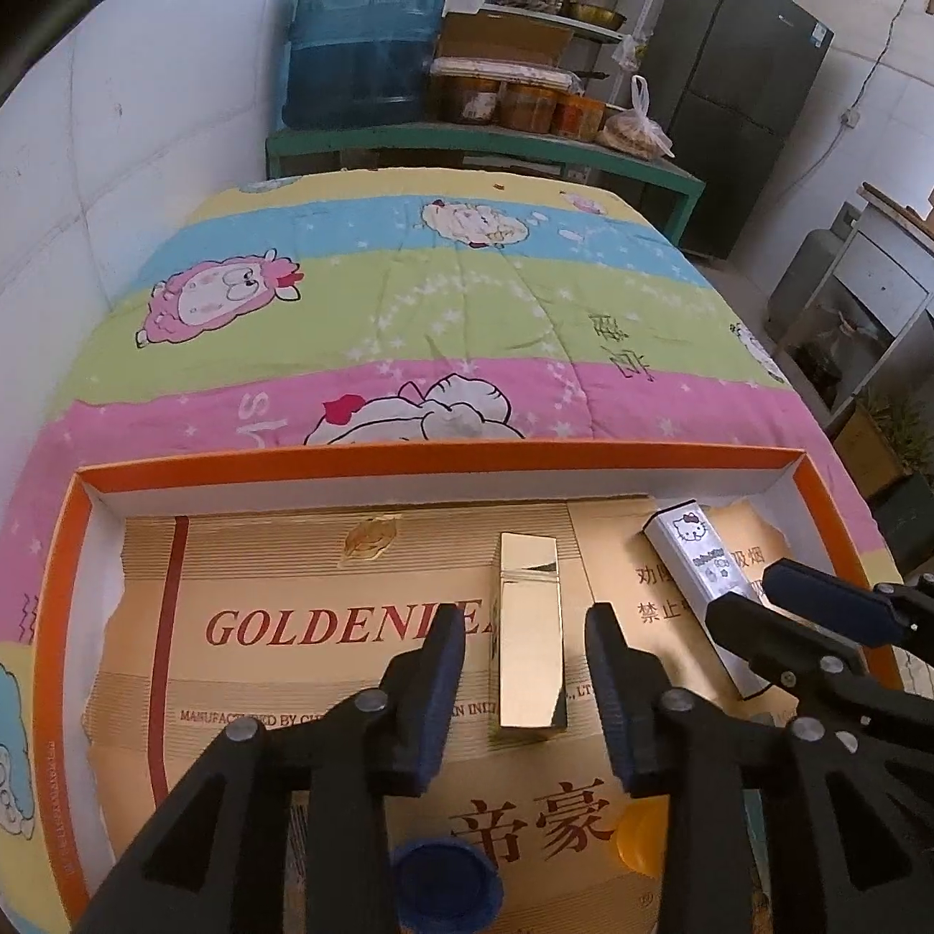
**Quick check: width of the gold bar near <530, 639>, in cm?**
~1.8 cm

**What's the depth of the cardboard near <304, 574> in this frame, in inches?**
~5.0 in

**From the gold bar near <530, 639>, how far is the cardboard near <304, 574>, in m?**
~0.075 m

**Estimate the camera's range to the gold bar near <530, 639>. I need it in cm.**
~11.5 cm

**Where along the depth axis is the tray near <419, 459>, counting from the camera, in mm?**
~132 mm

